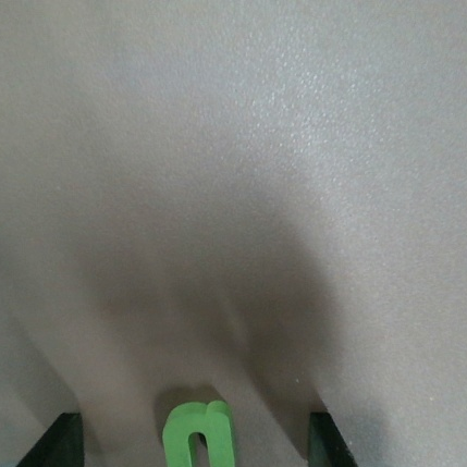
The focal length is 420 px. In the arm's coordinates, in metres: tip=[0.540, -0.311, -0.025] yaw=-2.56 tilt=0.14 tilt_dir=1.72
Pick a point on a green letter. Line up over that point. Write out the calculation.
Green letter: at (209, 419)
Where the gripper would land: (194, 425)
Error right in the picture ≈ 0.008 m
Error up in the picture ≈ 0.016 m
Picture right, in the arm's axes = (cos(yaw), sin(yaw)) = (cos(-2.56), sin(-2.56)) = (-0.836, -0.549)
Picture up, in the arm's axes = (-sin(yaw), cos(yaw)) = (0.549, -0.836)
Move = error right * picture right + error up * picture up = 0.008 * (-0.836, -0.549) + 0.016 * (0.549, -0.836) = (0.002, -0.018) m
Target = tip + move = (0.540, -0.311) + (0.002, -0.018) = (0.542, -0.329) m
Length of the move = sqrt(0.002^2 + (-0.018)^2) = 0.018 m
Lined up before moving (within 0.02 m)? 0.018 < 0.02, so yes
